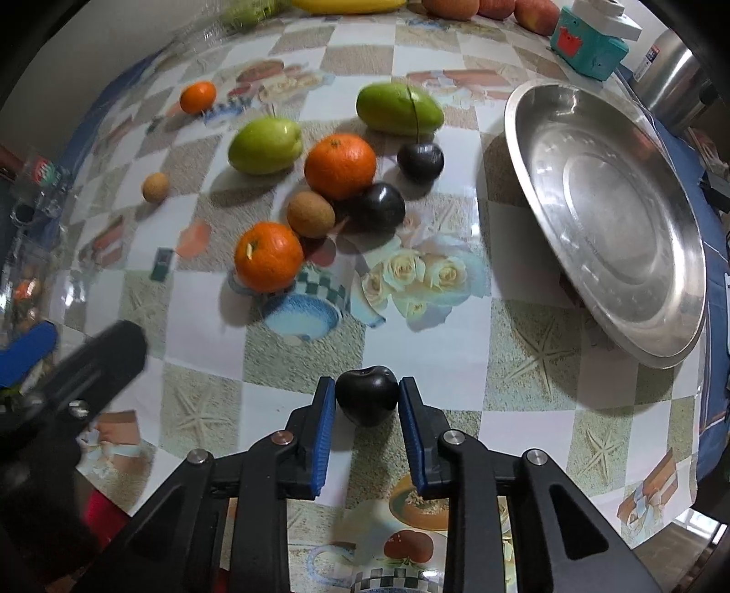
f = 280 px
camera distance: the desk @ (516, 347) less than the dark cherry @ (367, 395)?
no
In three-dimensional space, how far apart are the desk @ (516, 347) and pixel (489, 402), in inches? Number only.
1.3
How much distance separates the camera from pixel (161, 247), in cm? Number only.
16.1
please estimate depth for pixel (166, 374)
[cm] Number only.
14.8
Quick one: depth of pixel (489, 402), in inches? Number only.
5.2
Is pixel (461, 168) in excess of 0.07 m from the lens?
yes
